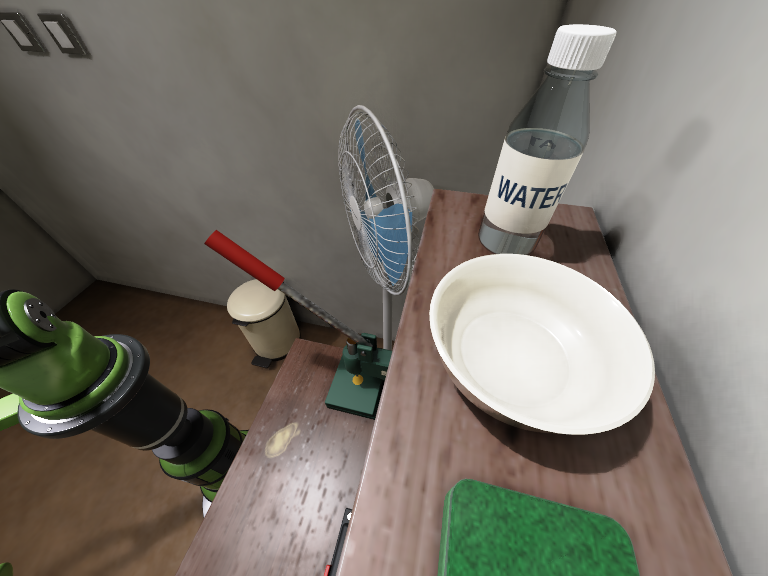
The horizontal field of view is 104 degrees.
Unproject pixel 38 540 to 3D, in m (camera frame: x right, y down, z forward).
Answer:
(-1.237, 0.904, 1.069)

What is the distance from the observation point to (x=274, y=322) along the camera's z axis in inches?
52.50

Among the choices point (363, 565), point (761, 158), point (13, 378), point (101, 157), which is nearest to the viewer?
point (363, 565)

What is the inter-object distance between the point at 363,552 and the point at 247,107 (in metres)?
1.04

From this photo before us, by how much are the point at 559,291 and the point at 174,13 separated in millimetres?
1065

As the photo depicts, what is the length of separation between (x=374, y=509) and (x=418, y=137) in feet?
2.77

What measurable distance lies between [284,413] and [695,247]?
2.070 feet

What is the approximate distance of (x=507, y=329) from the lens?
0.21m

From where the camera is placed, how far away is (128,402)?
469mm

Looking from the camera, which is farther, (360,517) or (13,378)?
(13,378)

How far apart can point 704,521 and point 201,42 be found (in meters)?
1.15

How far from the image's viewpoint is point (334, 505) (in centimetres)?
49.7

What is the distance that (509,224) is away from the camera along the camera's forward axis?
23.7 cm

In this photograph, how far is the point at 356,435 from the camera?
1.864 ft

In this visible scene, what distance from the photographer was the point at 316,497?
1.654ft

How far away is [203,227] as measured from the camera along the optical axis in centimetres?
129.5

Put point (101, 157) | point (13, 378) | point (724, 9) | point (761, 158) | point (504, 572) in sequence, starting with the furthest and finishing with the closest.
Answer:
point (101, 157) > point (13, 378) > point (724, 9) > point (761, 158) > point (504, 572)

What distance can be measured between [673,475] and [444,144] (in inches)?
31.93

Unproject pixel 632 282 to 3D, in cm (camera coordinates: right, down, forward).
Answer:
(19.6, -0.4, 23.6)

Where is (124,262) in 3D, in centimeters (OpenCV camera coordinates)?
(-145.9, -14.3, 167.9)

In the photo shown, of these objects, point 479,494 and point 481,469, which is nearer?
point 479,494

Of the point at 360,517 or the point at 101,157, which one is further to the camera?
the point at 101,157

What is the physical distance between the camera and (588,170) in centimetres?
34.9
